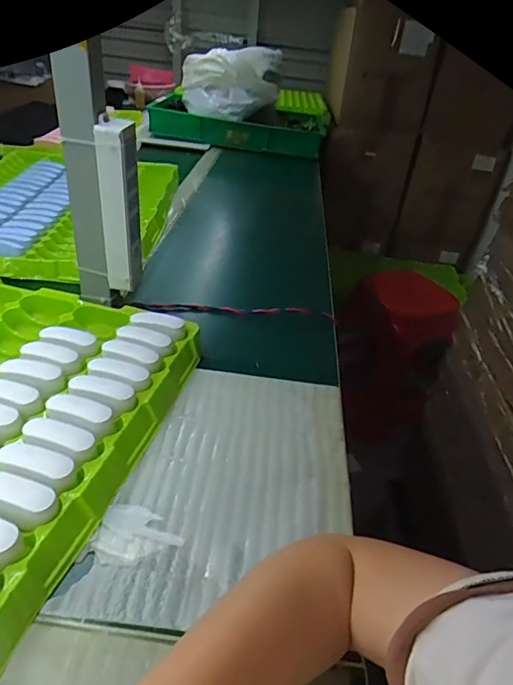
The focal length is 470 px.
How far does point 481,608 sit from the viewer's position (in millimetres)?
205

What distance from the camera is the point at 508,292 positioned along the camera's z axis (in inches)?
31.39

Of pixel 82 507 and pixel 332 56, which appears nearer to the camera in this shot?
pixel 82 507

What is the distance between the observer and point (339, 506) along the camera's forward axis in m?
0.41

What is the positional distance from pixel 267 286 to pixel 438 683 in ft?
5.58

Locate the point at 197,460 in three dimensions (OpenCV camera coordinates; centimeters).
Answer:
(-5.5, 10.9, 43.4)

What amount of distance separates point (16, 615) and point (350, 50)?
70.62 inches

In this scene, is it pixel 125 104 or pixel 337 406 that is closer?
pixel 337 406

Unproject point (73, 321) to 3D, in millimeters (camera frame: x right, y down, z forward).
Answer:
(-222, -26, 566)

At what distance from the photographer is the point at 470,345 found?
0.89m

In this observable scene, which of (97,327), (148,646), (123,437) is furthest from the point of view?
(97,327)

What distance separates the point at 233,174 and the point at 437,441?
112.5 centimetres

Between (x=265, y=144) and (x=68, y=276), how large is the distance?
0.97 metres

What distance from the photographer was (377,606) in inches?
9.88

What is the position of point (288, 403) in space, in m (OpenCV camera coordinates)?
(0.035, 0.067, 0.512)

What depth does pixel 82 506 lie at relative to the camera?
36.6 cm

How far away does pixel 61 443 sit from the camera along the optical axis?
1.280 ft

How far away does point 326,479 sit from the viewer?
1.424ft

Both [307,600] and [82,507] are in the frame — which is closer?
[307,600]

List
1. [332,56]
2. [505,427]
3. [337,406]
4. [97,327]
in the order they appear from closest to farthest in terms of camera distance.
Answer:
[337,406] → [97,327] → [505,427] → [332,56]

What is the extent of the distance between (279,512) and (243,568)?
58mm

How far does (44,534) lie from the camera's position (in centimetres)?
33.9

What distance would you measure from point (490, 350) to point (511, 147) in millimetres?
1054
